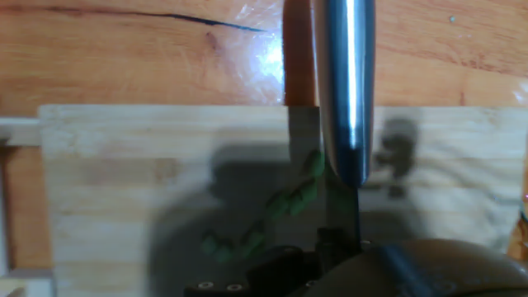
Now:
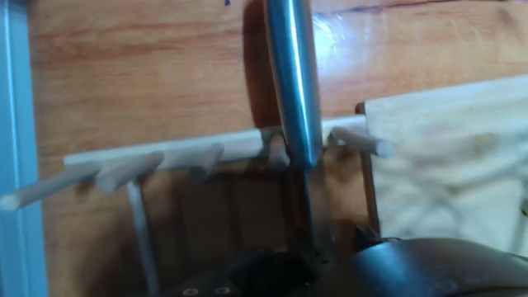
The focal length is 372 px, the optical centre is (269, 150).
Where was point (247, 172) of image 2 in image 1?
out of view
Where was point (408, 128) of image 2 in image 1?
[84, 140]
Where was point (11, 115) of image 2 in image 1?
out of view
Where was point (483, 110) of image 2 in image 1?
[164, 134]
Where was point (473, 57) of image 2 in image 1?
[178, 78]
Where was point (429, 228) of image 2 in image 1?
[104, 247]
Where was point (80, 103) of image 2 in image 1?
out of view
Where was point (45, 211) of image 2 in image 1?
out of view
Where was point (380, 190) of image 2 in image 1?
[53, 200]
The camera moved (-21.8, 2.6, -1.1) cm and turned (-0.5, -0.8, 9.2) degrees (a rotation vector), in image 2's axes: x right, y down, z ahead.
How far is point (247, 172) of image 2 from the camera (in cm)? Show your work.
Same point in image 1: out of view, so can't triangulate
Estimated depth ≈ 28.1 cm
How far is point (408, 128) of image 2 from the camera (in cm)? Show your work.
Same point in image 1: (84, 140)
Lens distortion: small
Corrected for the turn = (84, 140) rotated by (0.5, 0.8, -9.2) degrees = (91, 166)
Shift in x = 91 − 408 = -317 px
Pixels from centre = 91 − 269 = -178 px
Depth = (focal length × move right − pixels from centre × move ahead) / shift = (372 × (-21.8) − (-178) × (-1.1)) / (-317) = (-8109.6 − 195.8) / (-317) = -8305.4 / (-317) = 26.2 cm
